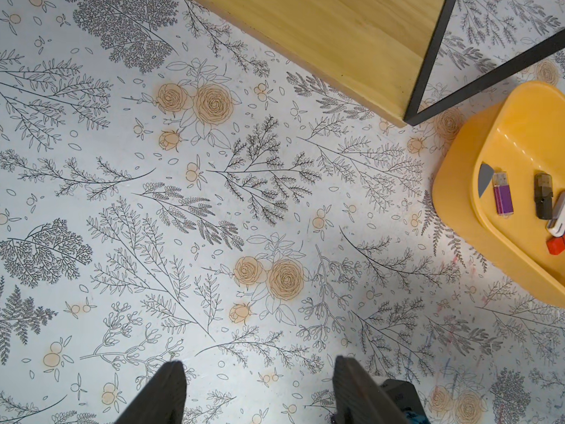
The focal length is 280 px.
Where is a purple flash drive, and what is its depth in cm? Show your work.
Location: (502, 196)
Edge pixels: (499, 172), (506, 216)
Size in the image = √((506 - 499)² + (216 - 172)²) = 45 px
Physical size ≈ 5.0 cm
Distance = focal length × physical size / size in the image = 280 × 5.0 / 45 = 31.1 cm
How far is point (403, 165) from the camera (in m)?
0.312
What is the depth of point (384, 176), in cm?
30.7
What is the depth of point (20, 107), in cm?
24.1
